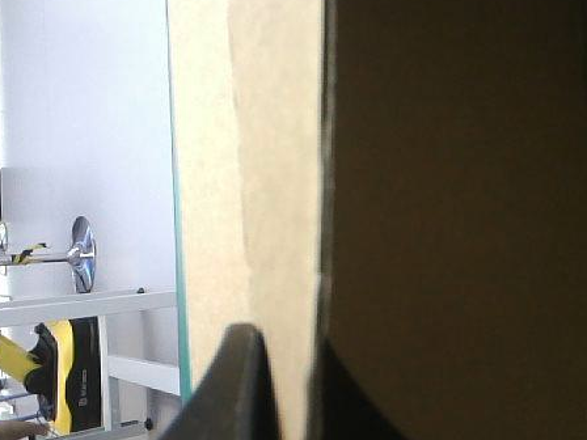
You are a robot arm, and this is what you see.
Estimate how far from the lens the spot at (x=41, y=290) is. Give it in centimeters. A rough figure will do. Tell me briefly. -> The camera is separated from the spot at (x=41, y=290) by 350cm.
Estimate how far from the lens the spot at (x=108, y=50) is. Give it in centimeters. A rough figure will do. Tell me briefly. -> The camera is separated from the spot at (x=108, y=50) by 284cm.
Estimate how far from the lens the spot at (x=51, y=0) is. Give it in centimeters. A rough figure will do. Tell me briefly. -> The camera is separated from the spot at (x=51, y=0) by 339cm.
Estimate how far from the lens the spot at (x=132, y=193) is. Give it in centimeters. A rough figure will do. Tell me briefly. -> The camera is separated from the spot at (x=132, y=193) by 267cm.
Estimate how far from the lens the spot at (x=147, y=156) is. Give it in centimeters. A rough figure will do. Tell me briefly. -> The camera is separated from the spot at (x=147, y=156) by 256cm.
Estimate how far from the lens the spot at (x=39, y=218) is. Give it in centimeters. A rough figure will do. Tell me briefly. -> The camera is separated from the spot at (x=39, y=218) by 362cm.
